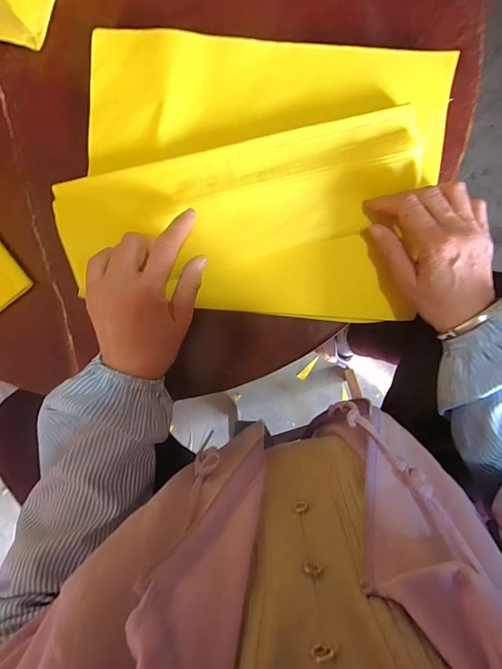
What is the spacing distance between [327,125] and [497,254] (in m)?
0.789

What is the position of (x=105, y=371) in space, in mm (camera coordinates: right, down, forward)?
(-126, 30, 331)

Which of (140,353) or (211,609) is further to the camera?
(140,353)

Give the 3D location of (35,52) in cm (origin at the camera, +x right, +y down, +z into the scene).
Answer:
(-22.4, -29.5, 36.6)

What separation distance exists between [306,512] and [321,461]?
0.047m

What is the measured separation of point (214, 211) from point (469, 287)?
0.796 ft

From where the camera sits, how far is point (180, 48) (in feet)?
1.107

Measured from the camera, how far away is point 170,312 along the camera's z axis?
1.115ft

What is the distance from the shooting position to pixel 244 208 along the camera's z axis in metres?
0.359

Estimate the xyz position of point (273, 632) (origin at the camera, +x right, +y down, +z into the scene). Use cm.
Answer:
(1.2, 14.4, 19.5)

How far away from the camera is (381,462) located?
0.270 metres

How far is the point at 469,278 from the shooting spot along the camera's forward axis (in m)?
0.308

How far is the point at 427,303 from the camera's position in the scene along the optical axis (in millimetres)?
326

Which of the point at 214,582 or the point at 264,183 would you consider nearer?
the point at 214,582

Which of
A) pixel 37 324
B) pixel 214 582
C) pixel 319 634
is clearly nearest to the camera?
pixel 319 634

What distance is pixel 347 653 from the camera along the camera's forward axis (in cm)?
18.5

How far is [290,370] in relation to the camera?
939mm

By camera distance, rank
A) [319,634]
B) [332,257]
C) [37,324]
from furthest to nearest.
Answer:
[37,324] > [332,257] > [319,634]

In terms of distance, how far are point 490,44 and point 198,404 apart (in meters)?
1.135

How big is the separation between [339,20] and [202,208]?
0.245 m

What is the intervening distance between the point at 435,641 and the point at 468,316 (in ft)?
0.756

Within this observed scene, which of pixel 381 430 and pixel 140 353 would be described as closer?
pixel 381 430

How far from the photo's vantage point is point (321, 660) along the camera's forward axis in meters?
0.184
